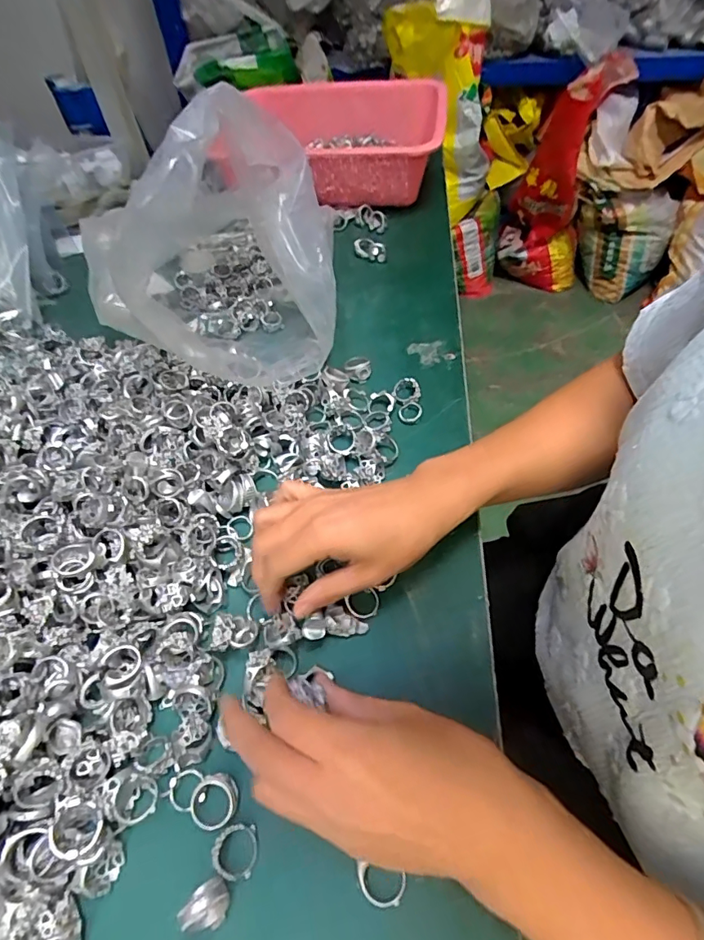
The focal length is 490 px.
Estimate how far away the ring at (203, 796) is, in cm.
26.8
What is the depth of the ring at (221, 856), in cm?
25.6
